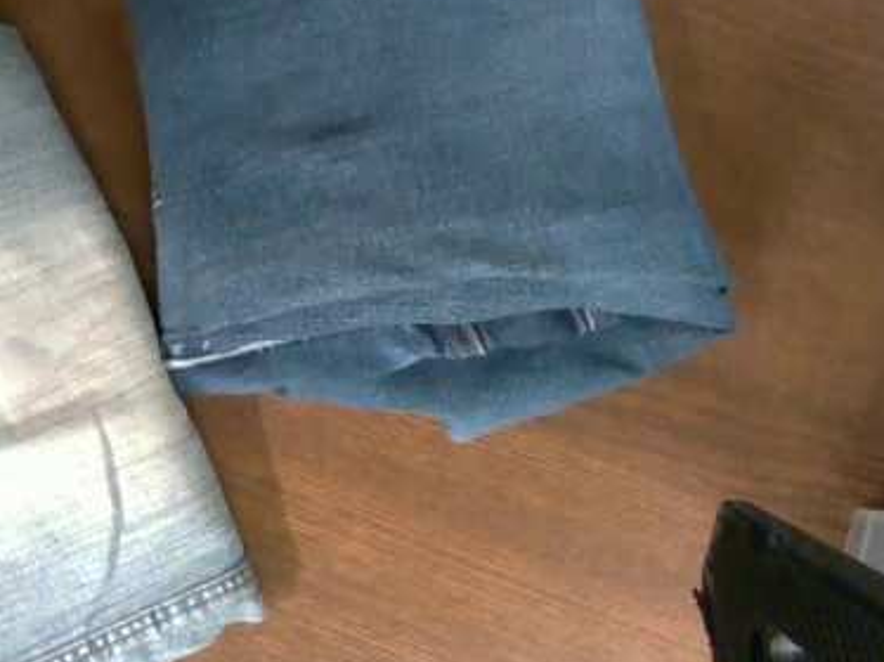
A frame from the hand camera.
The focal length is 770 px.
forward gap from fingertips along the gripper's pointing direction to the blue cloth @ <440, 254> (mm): 153
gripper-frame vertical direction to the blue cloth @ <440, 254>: down
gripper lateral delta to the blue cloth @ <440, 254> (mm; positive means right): 33
